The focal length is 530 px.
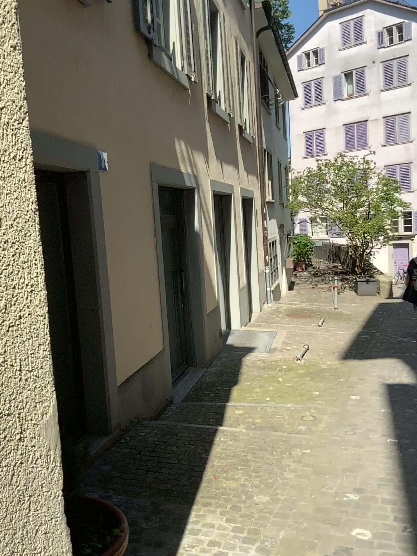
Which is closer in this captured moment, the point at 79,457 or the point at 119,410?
the point at 79,457

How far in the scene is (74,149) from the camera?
146 inches

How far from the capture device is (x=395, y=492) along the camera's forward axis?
3.31 metres

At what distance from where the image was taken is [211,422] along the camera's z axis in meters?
4.79

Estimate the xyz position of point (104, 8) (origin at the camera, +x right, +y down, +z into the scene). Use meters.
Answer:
(-0.86, -2.24, 4.34)

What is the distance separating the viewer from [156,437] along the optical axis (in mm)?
4378

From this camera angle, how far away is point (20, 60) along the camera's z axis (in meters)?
1.26

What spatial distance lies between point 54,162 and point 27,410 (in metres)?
2.67

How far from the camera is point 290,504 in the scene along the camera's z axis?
3180 millimetres

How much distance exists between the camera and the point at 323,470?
12.2ft

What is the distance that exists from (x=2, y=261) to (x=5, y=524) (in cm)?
59

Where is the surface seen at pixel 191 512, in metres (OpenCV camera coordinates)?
(-0.10, 1.35, 3.09)

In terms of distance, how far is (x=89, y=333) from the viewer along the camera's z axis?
13.4 feet

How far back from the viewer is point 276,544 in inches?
108

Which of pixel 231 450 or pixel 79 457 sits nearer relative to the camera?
pixel 79 457

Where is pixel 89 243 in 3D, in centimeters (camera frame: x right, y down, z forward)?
(-90, -26, 399)

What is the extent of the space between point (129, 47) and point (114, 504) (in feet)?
12.8

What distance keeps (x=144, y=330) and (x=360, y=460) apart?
221 cm

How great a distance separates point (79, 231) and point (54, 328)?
763 mm

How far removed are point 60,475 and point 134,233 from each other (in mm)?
3651
